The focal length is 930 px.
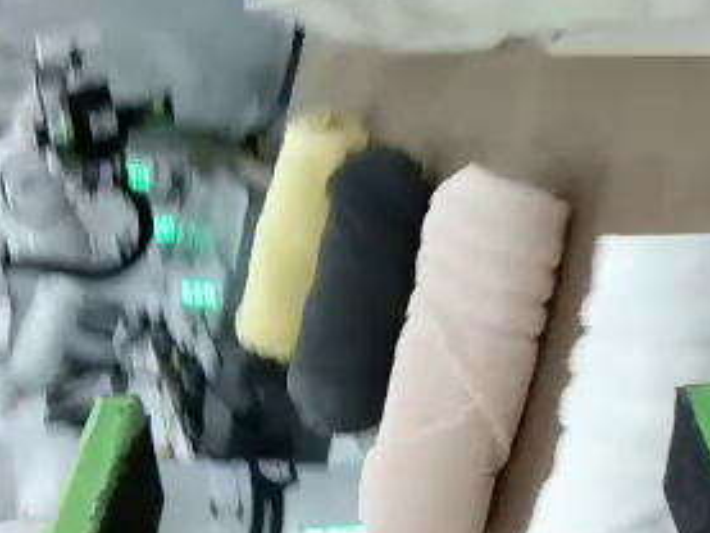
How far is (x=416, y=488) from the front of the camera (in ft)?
1.646

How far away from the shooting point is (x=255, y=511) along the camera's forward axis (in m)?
1.001

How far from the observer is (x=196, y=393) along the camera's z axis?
222.3cm

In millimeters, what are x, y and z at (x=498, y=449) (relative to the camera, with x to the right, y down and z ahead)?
(78, 102, 505)

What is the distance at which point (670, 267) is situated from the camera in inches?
12.09

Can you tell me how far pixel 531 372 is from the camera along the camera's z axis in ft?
1.692

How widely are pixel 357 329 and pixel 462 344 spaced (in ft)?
0.586

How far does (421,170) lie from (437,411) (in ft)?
0.752

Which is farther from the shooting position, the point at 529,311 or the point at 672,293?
the point at 529,311

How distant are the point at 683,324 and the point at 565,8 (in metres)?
0.161

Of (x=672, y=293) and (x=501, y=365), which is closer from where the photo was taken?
(x=672, y=293)

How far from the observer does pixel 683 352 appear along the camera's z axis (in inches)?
12.04

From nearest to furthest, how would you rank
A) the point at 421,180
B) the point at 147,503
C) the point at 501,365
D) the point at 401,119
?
the point at 147,503 < the point at 501,365 < the point at 421,180 < the point at 401,119

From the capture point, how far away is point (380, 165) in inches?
26.15

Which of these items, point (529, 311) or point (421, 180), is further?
point (421, 180)

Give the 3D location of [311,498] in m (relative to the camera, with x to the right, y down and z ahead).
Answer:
(-0.051, 0.263, 1.033)

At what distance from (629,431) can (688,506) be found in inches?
7.88

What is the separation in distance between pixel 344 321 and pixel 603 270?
13.44 inches

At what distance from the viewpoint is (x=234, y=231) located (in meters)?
2.154

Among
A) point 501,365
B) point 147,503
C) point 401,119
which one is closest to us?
point 147,503

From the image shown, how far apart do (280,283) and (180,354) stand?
1493mm

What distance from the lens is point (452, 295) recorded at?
0.495 m

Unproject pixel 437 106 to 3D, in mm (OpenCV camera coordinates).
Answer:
(64, -125, 716)
